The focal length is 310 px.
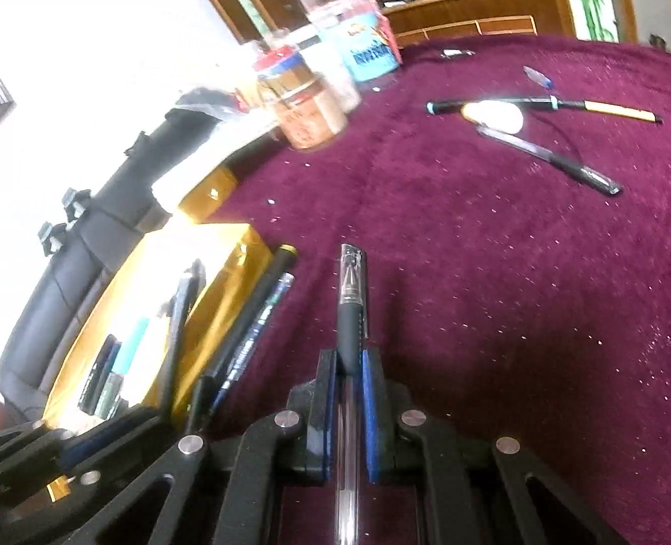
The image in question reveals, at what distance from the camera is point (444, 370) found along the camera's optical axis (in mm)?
141

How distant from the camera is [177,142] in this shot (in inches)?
45.98

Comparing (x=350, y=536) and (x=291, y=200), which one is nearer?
(x=350, y=536)

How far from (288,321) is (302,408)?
0.126m

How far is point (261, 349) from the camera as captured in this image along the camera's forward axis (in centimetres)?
20.3

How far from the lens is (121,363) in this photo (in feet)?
0.790

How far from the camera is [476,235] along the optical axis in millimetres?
181

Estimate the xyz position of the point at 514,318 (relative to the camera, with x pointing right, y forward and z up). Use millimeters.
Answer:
(91, 138, -23)

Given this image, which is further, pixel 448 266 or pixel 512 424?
pixel 448 266

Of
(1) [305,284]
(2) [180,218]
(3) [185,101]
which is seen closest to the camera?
(1) [305,284]

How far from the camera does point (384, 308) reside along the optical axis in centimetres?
18.0

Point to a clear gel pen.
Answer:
(351,323)

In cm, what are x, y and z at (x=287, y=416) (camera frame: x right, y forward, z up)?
(-1.3, 7.8, -3.9)

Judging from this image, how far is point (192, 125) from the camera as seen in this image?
1.194 metres

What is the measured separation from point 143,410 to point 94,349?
9.61 inches

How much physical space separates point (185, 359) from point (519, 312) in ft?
0.672

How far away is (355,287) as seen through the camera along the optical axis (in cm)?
13.7

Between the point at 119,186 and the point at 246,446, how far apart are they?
54.49 inches
